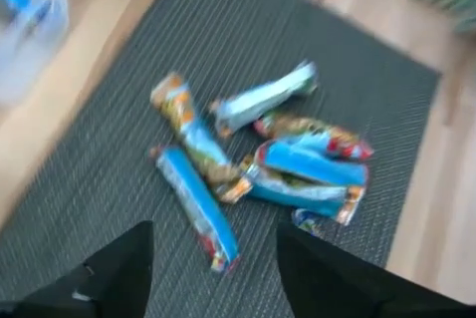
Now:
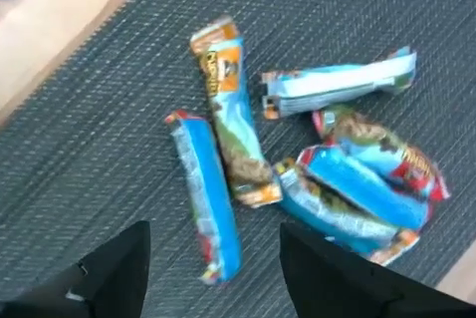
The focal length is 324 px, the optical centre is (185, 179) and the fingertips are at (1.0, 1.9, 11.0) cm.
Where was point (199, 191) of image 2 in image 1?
[189, 200]
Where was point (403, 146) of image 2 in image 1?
[327, 127]
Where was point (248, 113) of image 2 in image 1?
[208, 134]
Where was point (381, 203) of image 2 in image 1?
[328, 173]
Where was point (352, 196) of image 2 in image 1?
[304, 173]
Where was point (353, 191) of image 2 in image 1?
[303, 169]
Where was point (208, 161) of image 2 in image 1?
[189, 176]
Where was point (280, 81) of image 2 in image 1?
[223, 106]
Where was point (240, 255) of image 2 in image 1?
[237, 245]
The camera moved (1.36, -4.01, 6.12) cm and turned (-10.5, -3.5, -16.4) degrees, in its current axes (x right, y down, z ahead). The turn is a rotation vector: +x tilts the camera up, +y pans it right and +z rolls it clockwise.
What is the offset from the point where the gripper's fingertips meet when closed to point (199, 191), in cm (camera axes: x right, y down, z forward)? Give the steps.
Match in image 1: (189, 200)
Lens distortion: small
Corrected for the turn = (189, 200) rotated by (10.5, 3.5, 16.4) degrees = (211, 144)
Shift in y = 144 - 191 = -47 px
Pixels from centre = 144 - 179 = -35 px
Depth = (focal length * move down - pixels from centre * move ahead) / shift = (324 * (-4.01) - (-35) * 6.12) / (-47) = (-1299.24 - (-214.2)) / (-47) = -1085.04 / (-47) = 23.1 cm
Right of the camera = (x - centre x) * depth / focal length = (199 - 185) * 23.1 / 324 = 1.0 cm
Down from the camera = (y - centre y) * depth / focal length = (191 - 179) * 23.1 / 324 = 0.9 cm
Offset = (right, down, depth) - fingertips = (1.0, 0.9, 23.1) - (1.0, 1.9, 11.0) = (0.0, -1.0, 12.1) cm
Would closing now pinch that exact spot? no
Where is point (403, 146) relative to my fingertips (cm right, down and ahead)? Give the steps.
Match in image 1: (327, 127)
Lens distortion: small
Corrected for the turn = (327, 127) rotated by (10.5, 3.5, 16.4) degrees = (375, 111)
Shift in y = 111 - 146 = -35 px
Pixels from centre = 111 - 179 = -68 px
Depth = (focal length * move down - pixels from centre * move ahead) / shift = (324 * (-4.01) - (-68) * 6.12) / (-35) = (-1299.24 - (-416.16)) / (-35) = -883.08 / (-35) = 25.2 cm
Right of the camera ~ 17.1 cm
Down from the camera ~ -2.6 cm
Offset = (right, down, depth) - fingertips = (17.1, -2.6, 25.2) - (1.0, 1.9, 11.0) = (16.1, -4.5, 14.2) cm
Would closing now pinch that exact spot? no
